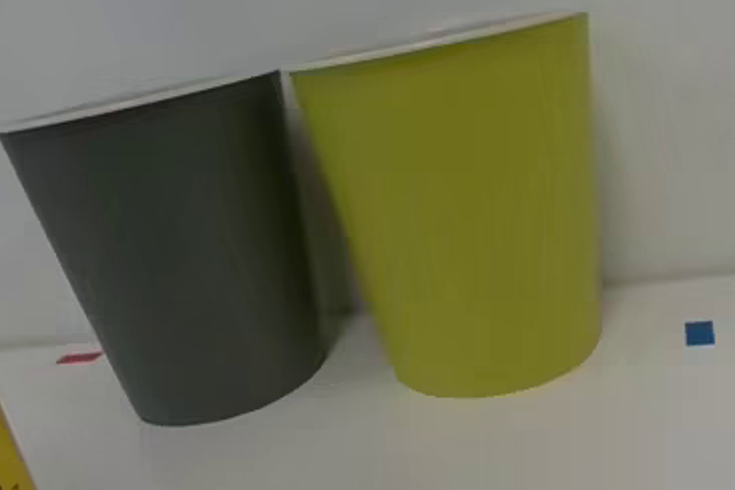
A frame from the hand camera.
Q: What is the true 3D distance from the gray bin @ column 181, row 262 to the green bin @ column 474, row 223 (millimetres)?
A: roughly 197 mm
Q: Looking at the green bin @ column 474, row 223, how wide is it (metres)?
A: roughly 0.17 m
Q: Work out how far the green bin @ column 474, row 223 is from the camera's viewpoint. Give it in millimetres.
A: roughly 485 mm
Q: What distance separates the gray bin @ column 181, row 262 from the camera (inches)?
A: roughly 20 in
